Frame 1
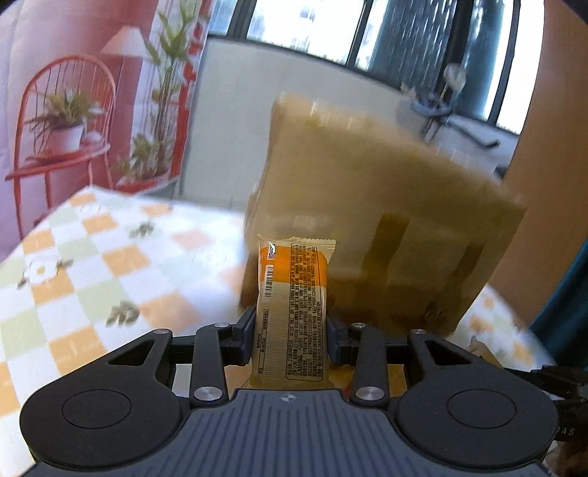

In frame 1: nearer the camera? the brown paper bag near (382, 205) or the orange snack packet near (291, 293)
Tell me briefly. The orange snack packet.
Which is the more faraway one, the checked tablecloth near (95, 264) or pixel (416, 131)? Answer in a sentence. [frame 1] Pixel (416, 131) is further away.
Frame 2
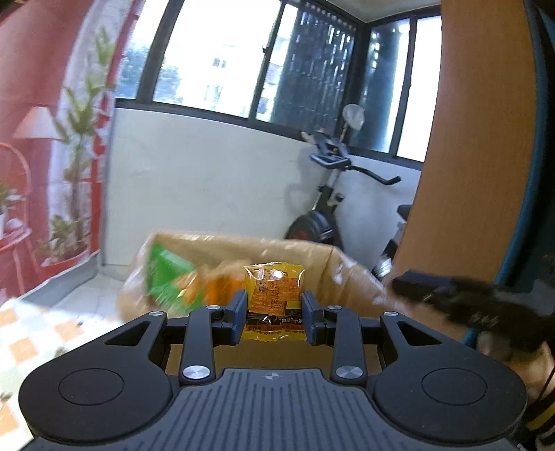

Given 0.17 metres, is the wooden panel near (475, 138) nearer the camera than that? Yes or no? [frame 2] no
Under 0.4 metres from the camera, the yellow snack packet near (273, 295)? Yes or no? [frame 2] yes
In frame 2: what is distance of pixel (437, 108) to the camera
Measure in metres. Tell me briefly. 0.512 metres.
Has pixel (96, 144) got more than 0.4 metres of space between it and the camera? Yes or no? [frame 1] yes
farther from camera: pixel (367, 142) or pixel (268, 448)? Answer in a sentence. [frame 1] I think pixel (367, 142).
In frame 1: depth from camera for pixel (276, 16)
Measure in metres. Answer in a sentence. Pixel (276, 16) sits about 1.221 metres away.
